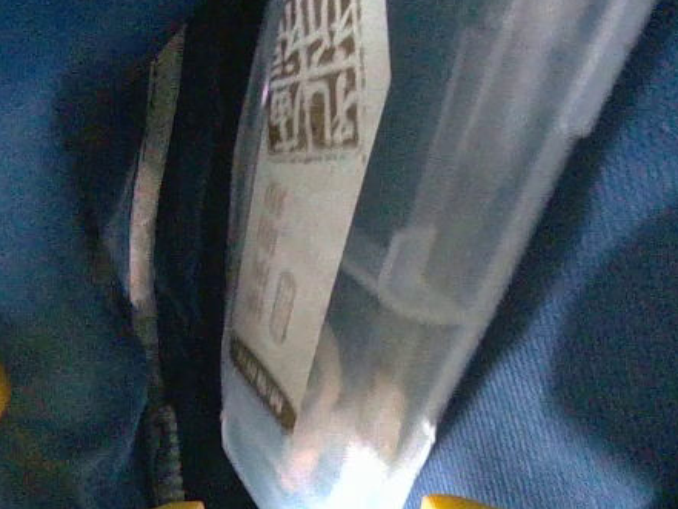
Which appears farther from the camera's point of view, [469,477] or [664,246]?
[469,477]

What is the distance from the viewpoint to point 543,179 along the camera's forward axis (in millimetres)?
85

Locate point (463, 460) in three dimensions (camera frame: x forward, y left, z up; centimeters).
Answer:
(10.4, -2.2, -3.6)

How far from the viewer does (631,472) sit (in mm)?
86

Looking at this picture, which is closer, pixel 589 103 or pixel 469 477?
pixel 589 103

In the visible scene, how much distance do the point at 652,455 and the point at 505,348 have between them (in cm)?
2.6

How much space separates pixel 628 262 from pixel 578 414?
0.024 m

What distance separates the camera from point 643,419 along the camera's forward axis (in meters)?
0.085

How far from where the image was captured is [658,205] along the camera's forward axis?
82mm

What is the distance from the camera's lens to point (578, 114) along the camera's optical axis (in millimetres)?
82

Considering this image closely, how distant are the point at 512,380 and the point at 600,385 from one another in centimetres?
1.4

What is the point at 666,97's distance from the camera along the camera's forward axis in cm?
8.0

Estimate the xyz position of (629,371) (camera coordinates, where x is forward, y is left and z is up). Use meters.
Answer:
(0.086, -0.041, -0.017)

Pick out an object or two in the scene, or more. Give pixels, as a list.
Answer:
- school supplies (429, 239)

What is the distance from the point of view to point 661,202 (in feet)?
0.268

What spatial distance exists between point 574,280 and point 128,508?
9.7 cm

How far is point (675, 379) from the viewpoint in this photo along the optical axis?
0.082 meters
